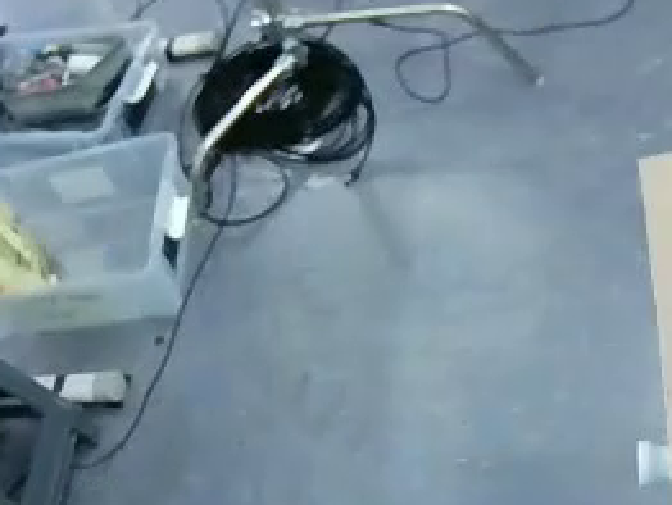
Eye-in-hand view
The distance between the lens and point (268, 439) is 1.616 metres.
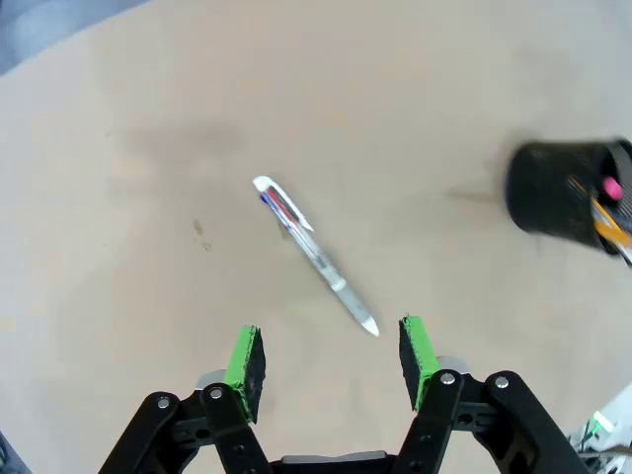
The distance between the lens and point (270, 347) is 0.259 metres.
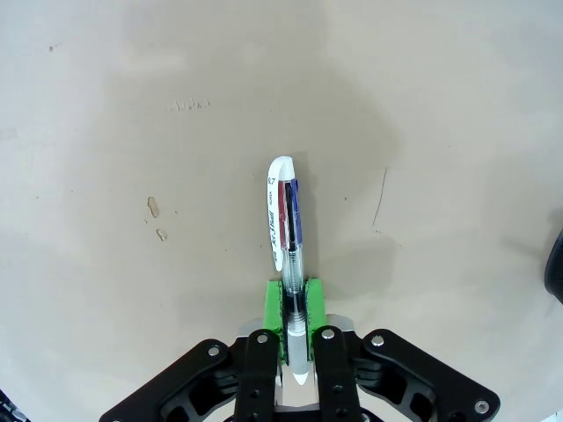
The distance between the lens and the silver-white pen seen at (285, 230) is 0.133 metres.
